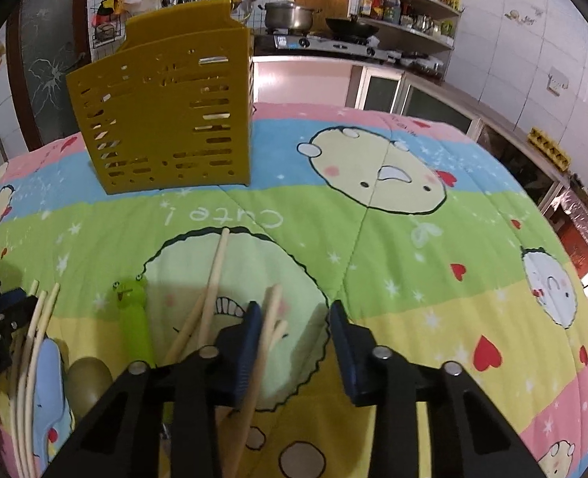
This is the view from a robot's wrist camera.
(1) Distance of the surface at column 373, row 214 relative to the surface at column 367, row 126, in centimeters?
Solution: 16.5
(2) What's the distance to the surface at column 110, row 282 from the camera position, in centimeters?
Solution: 12.5
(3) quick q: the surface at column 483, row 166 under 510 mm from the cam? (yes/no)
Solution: Yes.
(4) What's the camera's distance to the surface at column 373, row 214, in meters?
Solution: 0.182
